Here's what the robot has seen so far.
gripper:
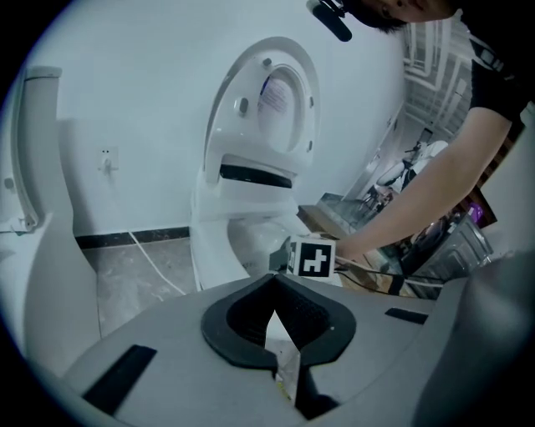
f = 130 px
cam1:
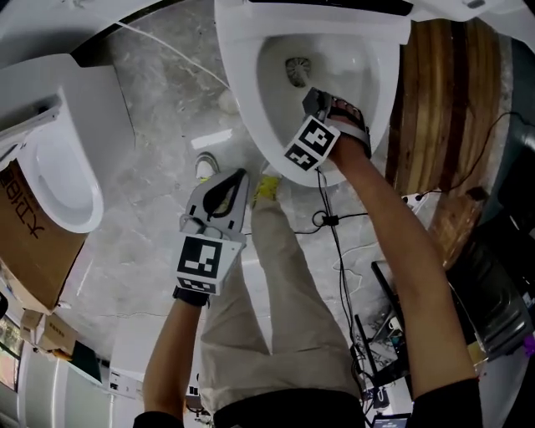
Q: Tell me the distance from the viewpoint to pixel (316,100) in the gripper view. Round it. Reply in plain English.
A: The depth is 39 centimeters.
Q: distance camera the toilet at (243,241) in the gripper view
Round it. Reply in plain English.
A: Roughly 49 centimeters.
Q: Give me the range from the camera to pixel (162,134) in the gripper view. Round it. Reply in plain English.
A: I'd estimate 31 centimeters.
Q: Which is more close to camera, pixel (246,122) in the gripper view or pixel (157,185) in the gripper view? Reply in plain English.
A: Pixel (246,122) in the gripper view is closer.
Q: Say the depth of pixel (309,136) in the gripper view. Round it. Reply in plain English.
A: Estimated at 43 centimeters.
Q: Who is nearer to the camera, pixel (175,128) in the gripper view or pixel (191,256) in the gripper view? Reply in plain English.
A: Pixel (175,128) in the gripper view.
